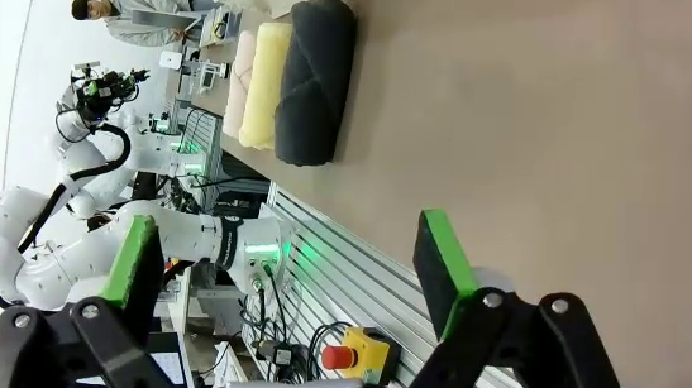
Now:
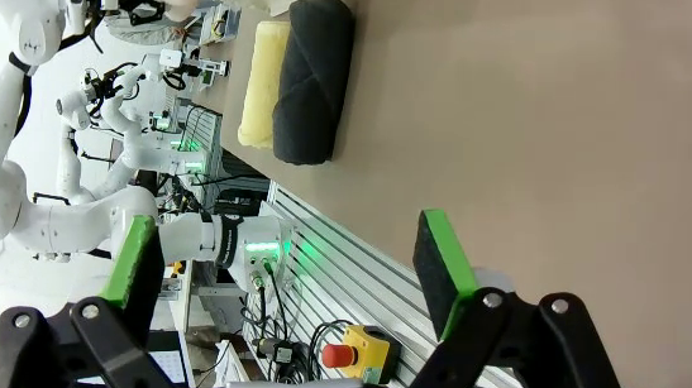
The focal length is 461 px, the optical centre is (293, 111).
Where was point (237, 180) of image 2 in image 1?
[236, 182]
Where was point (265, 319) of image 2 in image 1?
[264, 321]
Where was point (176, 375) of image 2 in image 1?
[175, 377]
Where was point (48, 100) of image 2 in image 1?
[48, 101]
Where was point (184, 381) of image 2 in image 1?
[182, 382]
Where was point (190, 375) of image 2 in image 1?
[189, 377]
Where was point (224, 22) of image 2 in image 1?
[225, 24]
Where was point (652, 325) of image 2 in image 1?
[652, 324]
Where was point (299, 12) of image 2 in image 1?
[301, 13]
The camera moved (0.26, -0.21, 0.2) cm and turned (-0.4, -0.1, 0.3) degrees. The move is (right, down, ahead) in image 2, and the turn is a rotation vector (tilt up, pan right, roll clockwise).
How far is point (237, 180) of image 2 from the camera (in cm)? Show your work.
Match in image 1: (236, 182)
Lens distortion: small
Corrected for the turn = (236, 182) rotated by (0.4, 0.1, -0.3) degrees = (237, 179)
Parallax in y = 179 - 180 = -1 px, too small to triangulate
Depth by eye ~ 212.8 cm
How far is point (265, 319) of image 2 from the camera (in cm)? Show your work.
Match in image 1: (264, 321)
Lens distortion: too large to triangulate
Depth by eye ~ 103.1 cm
